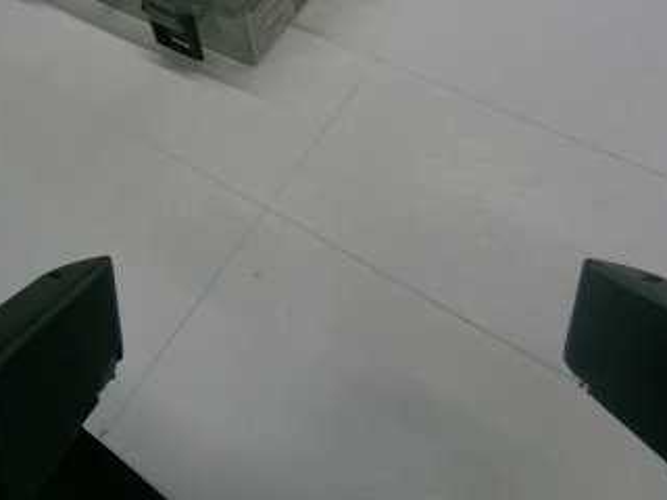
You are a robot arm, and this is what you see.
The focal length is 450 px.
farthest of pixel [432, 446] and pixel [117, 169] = pixel [117, 169]
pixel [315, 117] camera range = 20.8 cm
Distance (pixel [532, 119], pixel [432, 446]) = 14.3 cm
